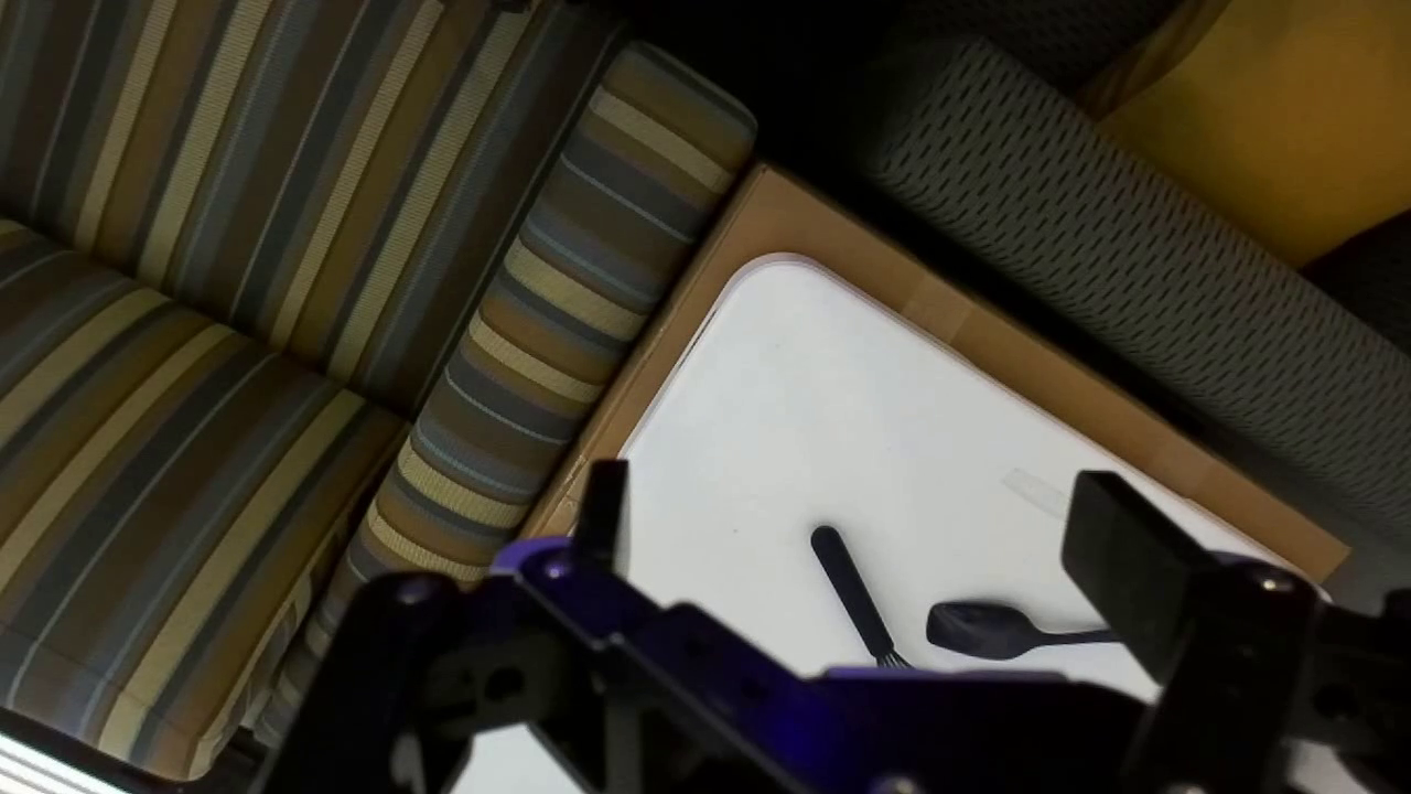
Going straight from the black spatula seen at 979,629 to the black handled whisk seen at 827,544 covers 15 cm.
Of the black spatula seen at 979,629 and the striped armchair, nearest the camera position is the black spatula.
